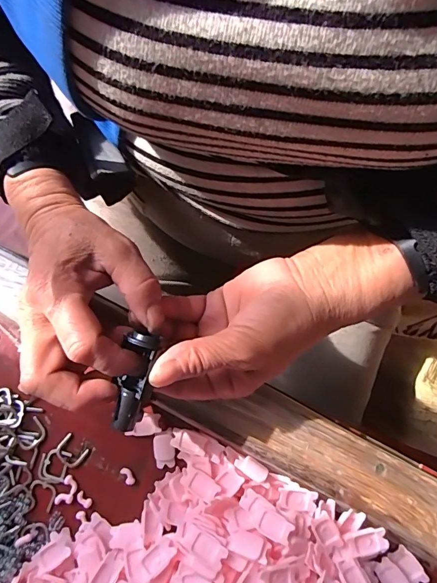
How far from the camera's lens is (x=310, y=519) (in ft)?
0.796

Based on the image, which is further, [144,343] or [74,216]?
[74,216]

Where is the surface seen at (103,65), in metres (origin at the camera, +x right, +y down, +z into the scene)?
(-0.048, -0.093, 0.164)

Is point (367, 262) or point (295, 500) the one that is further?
point (295, 500)

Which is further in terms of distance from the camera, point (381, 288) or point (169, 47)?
point (381, 288)

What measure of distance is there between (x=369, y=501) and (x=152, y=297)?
0.596 ft

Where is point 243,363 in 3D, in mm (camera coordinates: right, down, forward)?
(13, 38, 209)

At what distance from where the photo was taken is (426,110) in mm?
154

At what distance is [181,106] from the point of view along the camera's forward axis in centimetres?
17.0

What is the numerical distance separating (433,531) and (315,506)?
0.070 metres

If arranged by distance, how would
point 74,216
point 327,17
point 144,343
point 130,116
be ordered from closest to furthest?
point 327,17
point 130,116
point 144,343
point 74,216

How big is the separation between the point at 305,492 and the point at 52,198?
0.788 ft

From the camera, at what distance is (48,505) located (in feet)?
0.837

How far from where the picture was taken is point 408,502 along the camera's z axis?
24.6cm

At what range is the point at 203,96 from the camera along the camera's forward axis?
16.4 centimetres

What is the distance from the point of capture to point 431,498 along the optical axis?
247 mm

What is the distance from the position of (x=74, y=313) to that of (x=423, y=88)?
6.84 inches

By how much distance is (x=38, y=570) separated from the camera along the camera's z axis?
0.240 m

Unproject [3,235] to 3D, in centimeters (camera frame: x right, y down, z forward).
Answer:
(-39.6, -10.2, 71.6)

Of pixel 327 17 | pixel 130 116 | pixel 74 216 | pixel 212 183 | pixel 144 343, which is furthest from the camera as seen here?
pixel 212 183

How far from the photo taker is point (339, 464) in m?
0.251

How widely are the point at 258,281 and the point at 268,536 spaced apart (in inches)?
5.88

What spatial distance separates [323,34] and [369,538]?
10.31 inches
